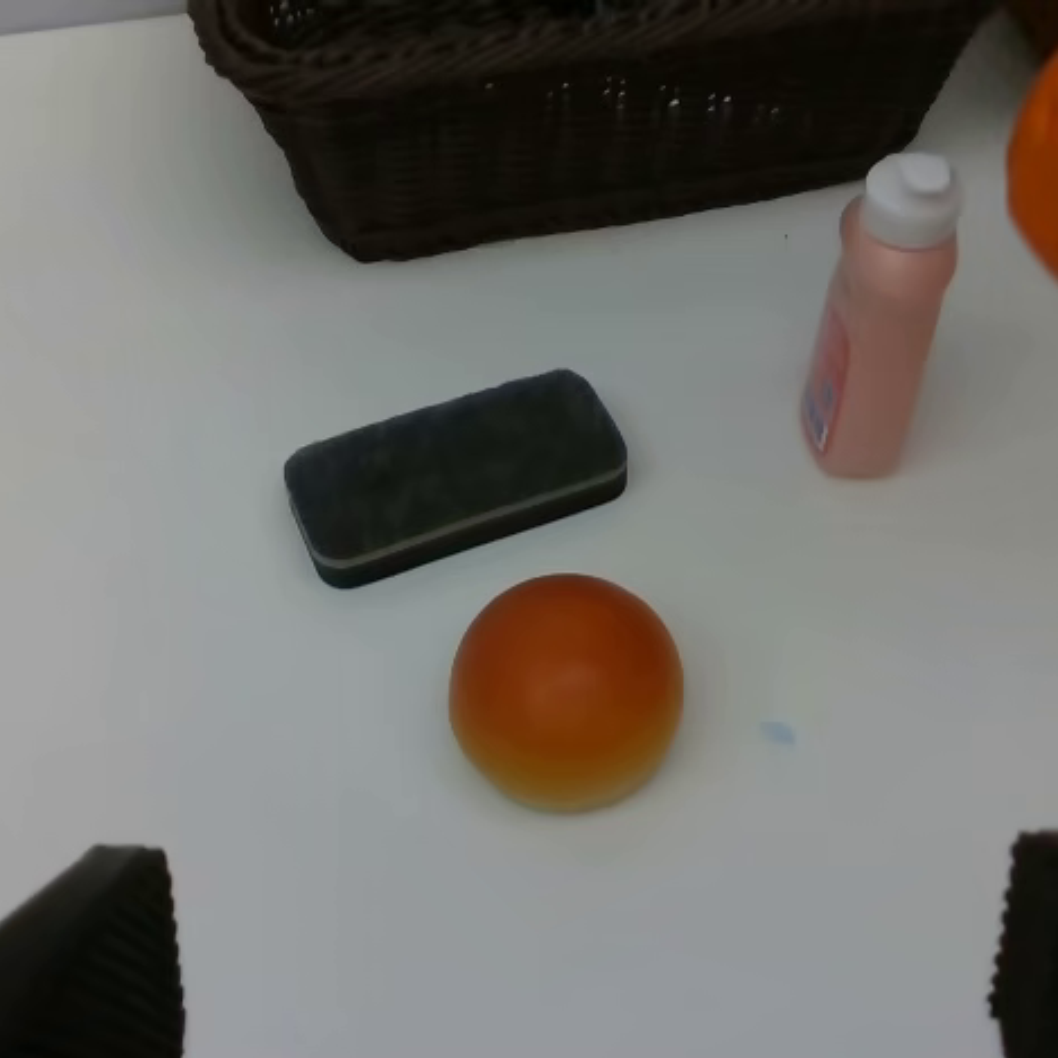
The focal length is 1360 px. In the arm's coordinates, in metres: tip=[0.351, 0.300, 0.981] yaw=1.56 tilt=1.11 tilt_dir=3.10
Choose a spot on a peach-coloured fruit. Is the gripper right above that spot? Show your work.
Peach-coloured fruit: at (567, 689)
Where the gripper would land: below the picture
Offset right in the picture ≈ 0.015 m
Offset up in the picture ≈ 0.158 m
Picture right, in the arm's axes = (cos(yaw), sin(yaw)) = (cos(1.56), sin(1.56)) = (0.011, 1.000)
Picture up, in the arm's axes = (-sin(yaw), cos(yaw)) = (-1.000, 0.011)
Move = offset right × picture right + offset up × picture up = 0.015 × (0.011, 1.000) + 0.158 × (-1.000, 0.011) = (-0.158, 0.017) m
New position = tip + move = (0.351, 0.300) + (-0.158, 0.017) = (0.193, 0.317) m
Distance to move = √((-0.158)² + 0.017²) = 0.159 m
Lined up (within 0.02 m)? 0.159 ≥ 0.02, so no
